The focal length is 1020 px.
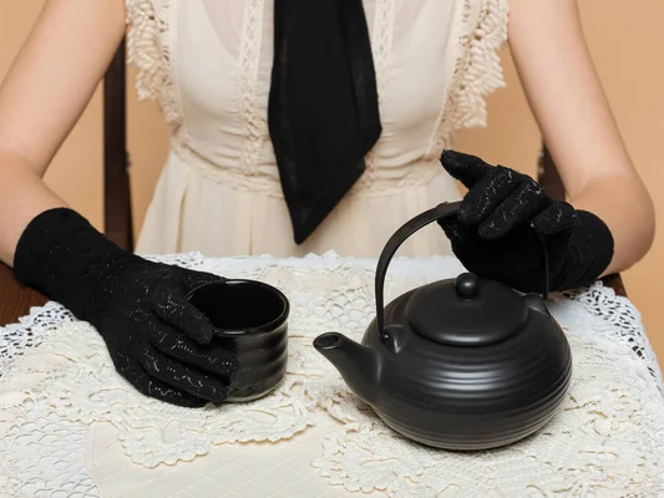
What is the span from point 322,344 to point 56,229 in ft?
1.50

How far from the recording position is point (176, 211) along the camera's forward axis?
1.58 metres

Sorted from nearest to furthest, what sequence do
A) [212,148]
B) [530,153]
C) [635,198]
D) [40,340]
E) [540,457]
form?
[540,457], [40,340], [635,198], [212,148], [530,153]

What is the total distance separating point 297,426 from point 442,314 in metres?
0.16

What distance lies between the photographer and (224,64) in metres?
1.41

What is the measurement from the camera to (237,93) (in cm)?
143

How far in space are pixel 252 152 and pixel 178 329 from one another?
2.02ft

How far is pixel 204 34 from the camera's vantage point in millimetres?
1406

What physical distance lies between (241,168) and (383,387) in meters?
0.75

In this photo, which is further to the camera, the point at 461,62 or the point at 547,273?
the point at 461,62

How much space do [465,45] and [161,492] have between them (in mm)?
863

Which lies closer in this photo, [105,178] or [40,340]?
[40,340]

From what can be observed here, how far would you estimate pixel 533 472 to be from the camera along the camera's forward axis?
81 centimetres

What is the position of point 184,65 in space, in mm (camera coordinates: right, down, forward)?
(-205, -256, 1424)

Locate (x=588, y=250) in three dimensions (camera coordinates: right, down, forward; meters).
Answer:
(0.27, 0.00, 1.08)

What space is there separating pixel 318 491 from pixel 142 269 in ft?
1.13

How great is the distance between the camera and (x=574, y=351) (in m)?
0.98

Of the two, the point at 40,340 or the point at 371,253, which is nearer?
the point at 40,340

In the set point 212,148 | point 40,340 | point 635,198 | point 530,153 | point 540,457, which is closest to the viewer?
point 540,457

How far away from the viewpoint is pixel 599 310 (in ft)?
3.48

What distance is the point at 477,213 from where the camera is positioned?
901mm

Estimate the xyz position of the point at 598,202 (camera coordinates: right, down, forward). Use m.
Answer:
(0.32, -0.06, 1.24)

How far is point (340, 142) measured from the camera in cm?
141
